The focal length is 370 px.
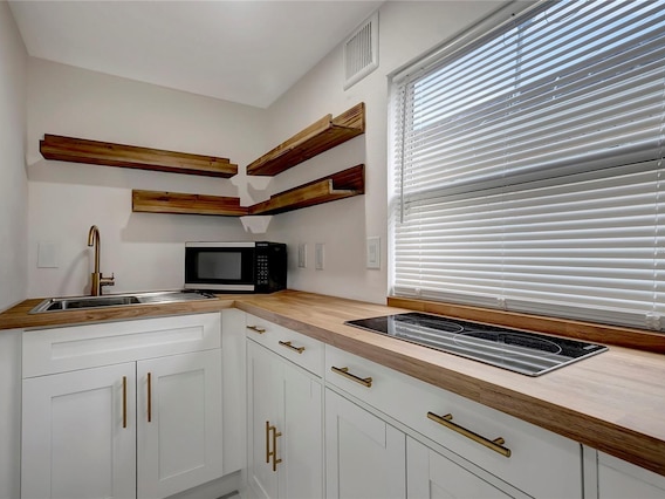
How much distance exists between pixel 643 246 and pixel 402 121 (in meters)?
1.00

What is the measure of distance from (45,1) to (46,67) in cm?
59

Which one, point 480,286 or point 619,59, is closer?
point 619,59

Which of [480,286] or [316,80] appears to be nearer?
[480,286]

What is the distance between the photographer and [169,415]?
1.68 metres

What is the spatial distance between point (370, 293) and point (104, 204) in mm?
1680

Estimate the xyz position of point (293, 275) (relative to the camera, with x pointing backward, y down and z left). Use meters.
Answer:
(-2.42, 0.17, 0.26)

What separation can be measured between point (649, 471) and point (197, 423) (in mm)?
1725

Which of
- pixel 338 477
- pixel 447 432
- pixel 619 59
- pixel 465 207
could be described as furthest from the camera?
pixel 465 207

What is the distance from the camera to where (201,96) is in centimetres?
251

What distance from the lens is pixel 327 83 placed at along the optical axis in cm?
204

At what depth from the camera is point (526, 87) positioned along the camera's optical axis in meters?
1.17

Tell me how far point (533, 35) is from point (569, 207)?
55 centimetres

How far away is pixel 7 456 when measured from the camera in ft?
4.40

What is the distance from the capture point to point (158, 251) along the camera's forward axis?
2.35 metres

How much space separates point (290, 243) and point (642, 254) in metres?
1.85

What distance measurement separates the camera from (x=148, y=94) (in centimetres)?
232

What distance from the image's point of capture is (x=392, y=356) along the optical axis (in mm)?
899

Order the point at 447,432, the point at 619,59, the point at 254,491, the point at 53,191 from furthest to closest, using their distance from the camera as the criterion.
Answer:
the point at 53,191
the point at 254,491
the point at 619,59
the point at 447,432

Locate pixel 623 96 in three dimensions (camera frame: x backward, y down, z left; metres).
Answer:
(-0.96, -0.39, -0.75)

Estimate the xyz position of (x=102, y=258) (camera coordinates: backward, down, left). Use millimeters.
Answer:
(-2157, 52, 1369)

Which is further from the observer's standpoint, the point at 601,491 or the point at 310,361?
the point at 310,361

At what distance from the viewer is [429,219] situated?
1491 mm
